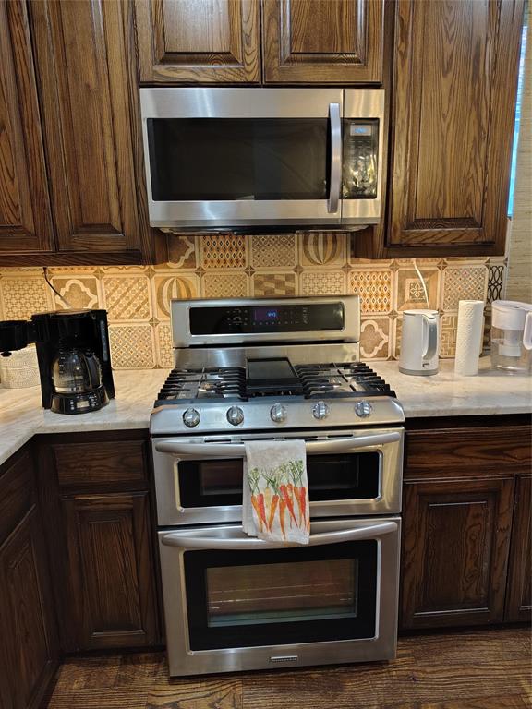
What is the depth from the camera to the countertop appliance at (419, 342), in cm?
188.0
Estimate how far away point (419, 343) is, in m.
1.806
